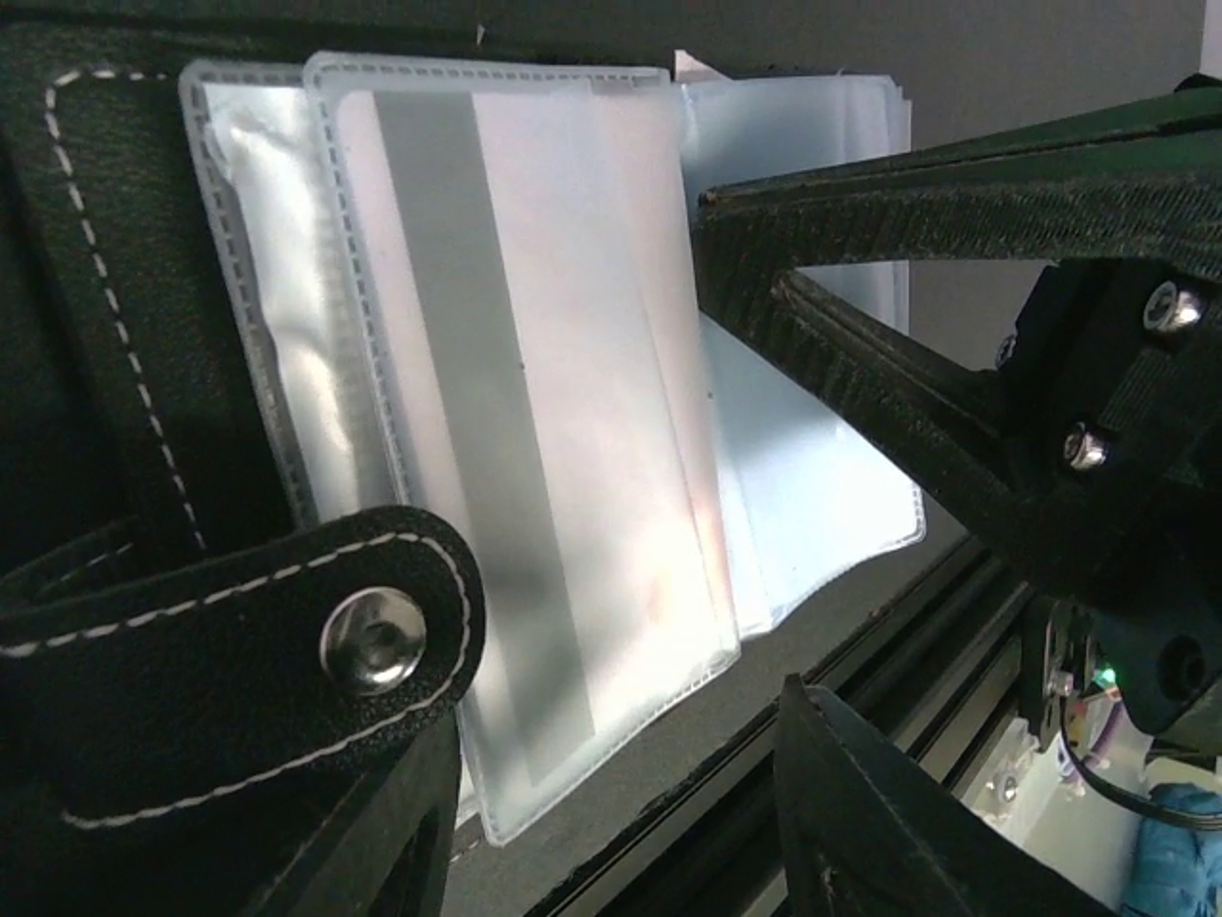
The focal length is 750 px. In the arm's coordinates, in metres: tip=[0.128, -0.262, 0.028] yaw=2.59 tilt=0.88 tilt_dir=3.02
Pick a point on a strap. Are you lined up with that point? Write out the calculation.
Strap: pixel (167, 692)
Where the gripper would land if it went straight down: (560, 698)
Gap right in the image ~ -0.049 m
Gap up in the image ~ 0.019 m
Image right, in the arm's axes = (cos(yaw), sin(yaw)) = (cos(2.59), sin(2.59)) = (-0.852, 0.524)
Image up, in the arm's axes = (-sin(yaw), cos(yaw)) = (-0.524, -0.852)
Move = gap right * image right + gap up * image up = -0.049 * (-0.852, 0.524) + 0.019 * (-0.524, -0.852) = (0.032, -0.042) m
Target = tip + move = (0.128, -0.262) + (0.032, -0.042) = (0.160, -0.304) m
Length of the move = sqrt(0.032**2 + (-0.042)**2) = 0.053 m
Lined up (within 0.02 m)? 0.053 >= 0.02, so no
